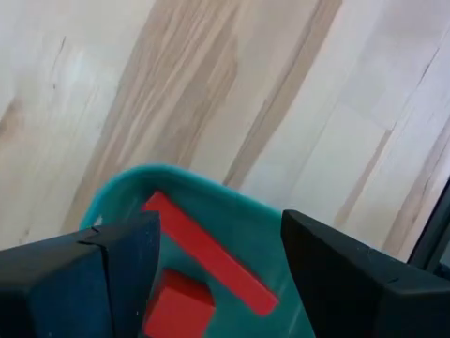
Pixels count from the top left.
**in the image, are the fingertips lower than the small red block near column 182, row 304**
no

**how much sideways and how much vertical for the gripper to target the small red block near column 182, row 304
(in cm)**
left 1.7cm; down 6.9cm

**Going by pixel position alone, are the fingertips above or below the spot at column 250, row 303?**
above

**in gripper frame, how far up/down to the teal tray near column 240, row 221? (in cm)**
down 4.1cm

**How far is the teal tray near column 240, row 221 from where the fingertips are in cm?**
9.0cm

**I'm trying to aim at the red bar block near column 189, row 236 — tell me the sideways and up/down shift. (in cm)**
left 1.3cm; down 4.0cm

